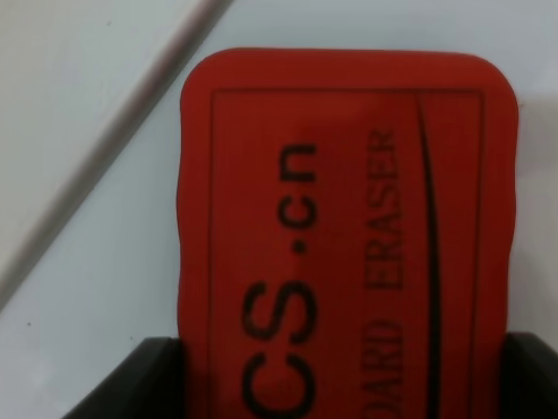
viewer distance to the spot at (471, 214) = 0.109 meters
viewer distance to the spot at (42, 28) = 0.134 meters
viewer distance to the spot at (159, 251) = 0.137 meters
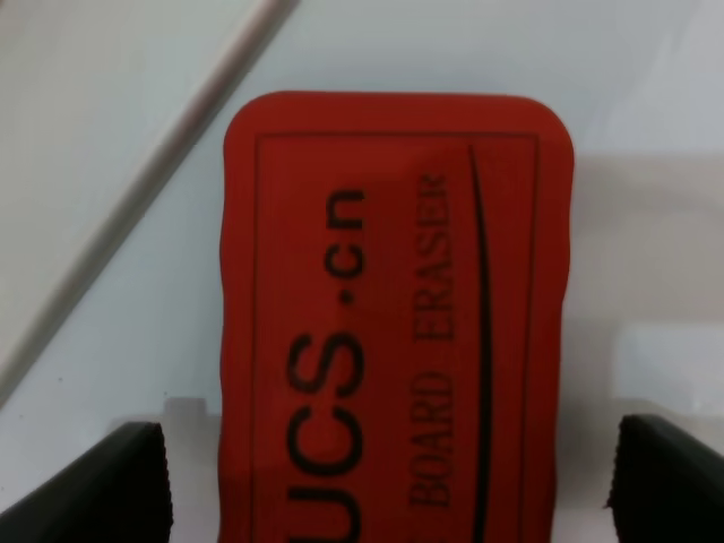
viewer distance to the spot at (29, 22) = 0.128 meters
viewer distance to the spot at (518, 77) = 0.124 meters
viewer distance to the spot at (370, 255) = 0.108 meters
